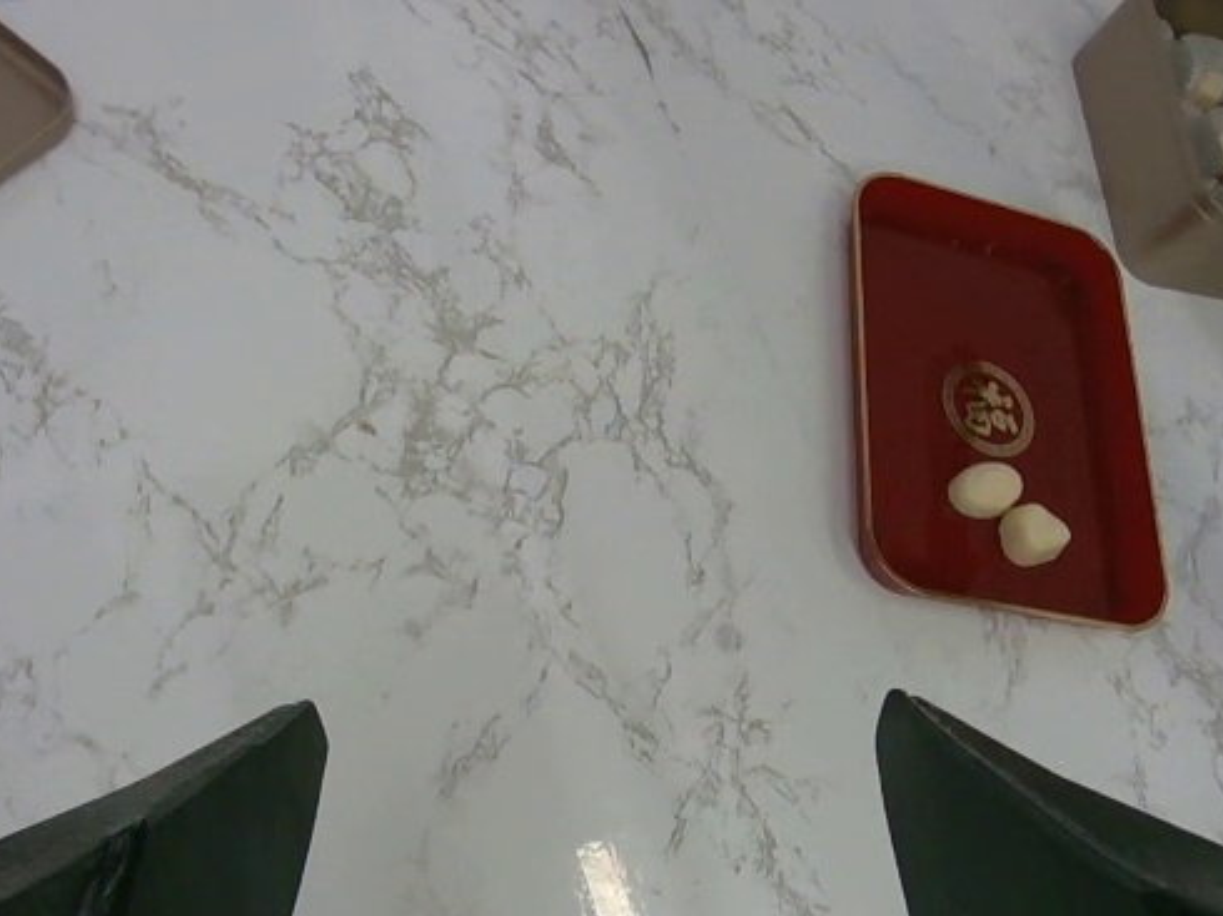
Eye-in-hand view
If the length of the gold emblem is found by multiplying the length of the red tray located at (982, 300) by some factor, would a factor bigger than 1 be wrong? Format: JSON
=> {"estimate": "yes"}
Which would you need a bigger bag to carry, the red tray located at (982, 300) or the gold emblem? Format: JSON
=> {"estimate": "the red tray"}
